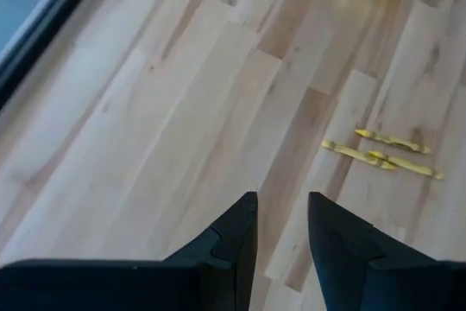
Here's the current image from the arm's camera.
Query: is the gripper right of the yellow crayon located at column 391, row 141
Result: No
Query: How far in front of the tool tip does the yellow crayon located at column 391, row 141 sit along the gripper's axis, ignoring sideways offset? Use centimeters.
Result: 23.6
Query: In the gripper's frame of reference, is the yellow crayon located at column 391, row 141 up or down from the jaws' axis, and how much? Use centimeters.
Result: down by 4.3
